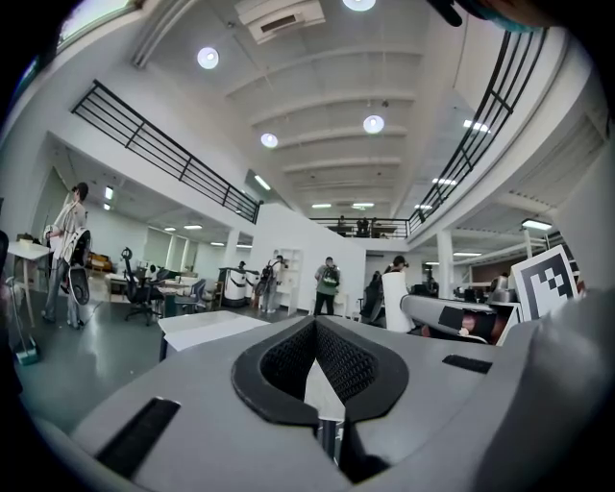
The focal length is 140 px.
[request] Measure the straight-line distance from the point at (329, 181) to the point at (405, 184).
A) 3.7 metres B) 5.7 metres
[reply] A)
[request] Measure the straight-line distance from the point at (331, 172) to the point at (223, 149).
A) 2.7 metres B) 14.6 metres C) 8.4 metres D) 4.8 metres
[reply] D)
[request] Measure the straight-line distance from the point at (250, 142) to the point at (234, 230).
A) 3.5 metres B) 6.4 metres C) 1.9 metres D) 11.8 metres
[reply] A)
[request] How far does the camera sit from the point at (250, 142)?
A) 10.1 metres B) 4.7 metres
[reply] B)
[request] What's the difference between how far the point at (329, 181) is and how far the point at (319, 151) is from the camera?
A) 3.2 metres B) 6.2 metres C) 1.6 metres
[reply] C)
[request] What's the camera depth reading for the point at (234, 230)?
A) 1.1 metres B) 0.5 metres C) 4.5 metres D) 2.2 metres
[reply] C)
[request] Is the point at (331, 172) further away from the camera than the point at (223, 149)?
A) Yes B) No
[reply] A)
